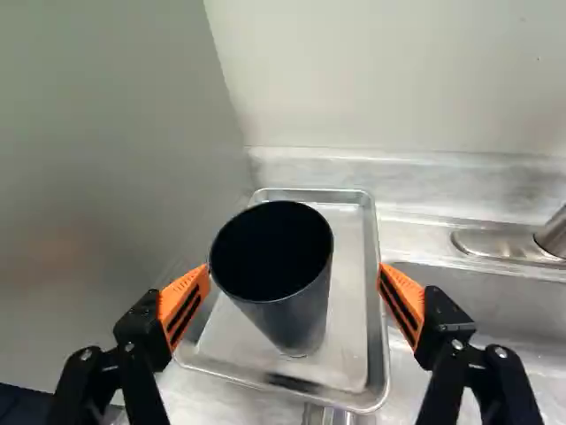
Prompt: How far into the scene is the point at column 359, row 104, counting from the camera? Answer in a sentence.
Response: The distance from the camera to the point at column 359, row 104 is 32.9 cm.

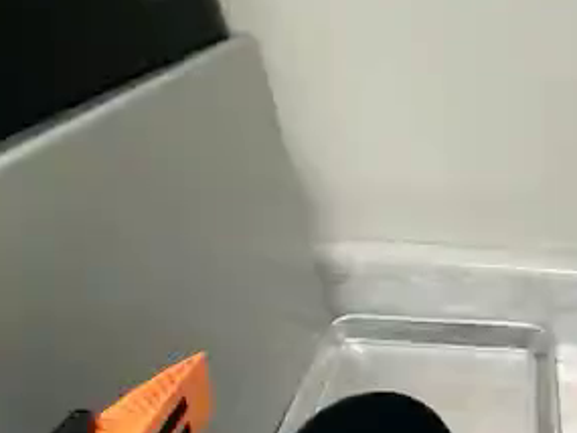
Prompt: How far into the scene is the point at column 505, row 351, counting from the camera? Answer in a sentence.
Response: The distance from the camera to the point at column 505, row 351 is 44.5 cm.

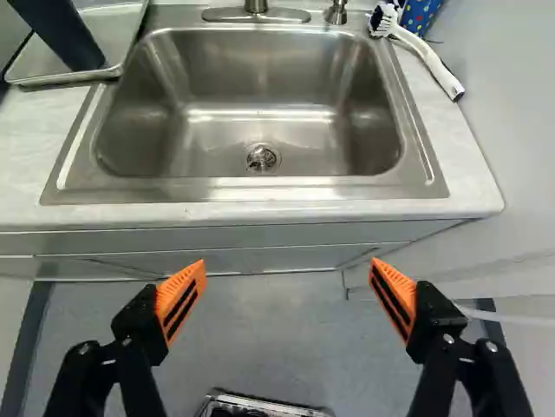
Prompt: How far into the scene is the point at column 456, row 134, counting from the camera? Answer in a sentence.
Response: The distance from the camera to the point at column 456, row 134 is 37.9 cm.

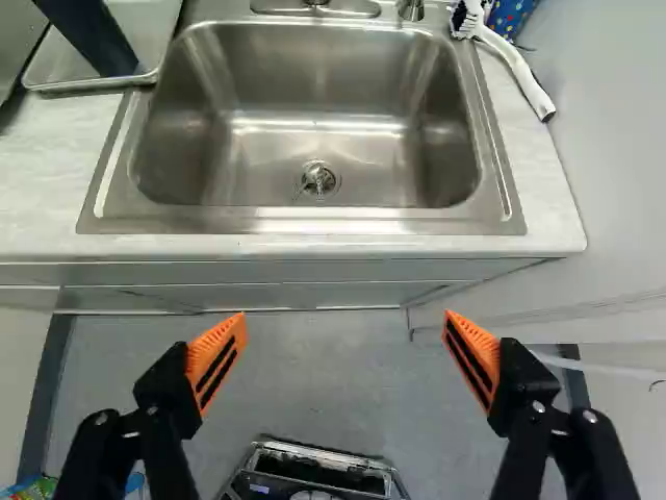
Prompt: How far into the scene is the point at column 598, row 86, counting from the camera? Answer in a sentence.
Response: The distance from the camera to the point at column 598, row 86 is 35.1 cm.

